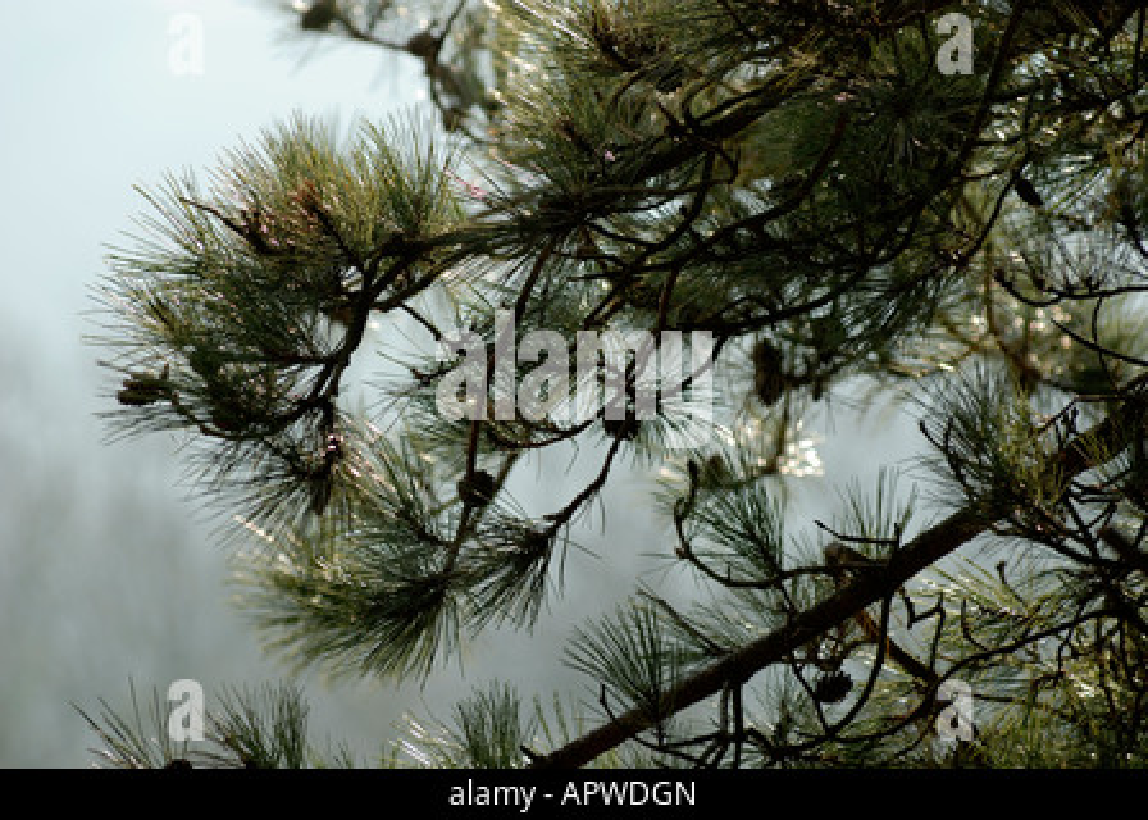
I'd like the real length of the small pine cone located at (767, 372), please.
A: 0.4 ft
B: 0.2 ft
B
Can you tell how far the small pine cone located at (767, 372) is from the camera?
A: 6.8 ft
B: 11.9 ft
A
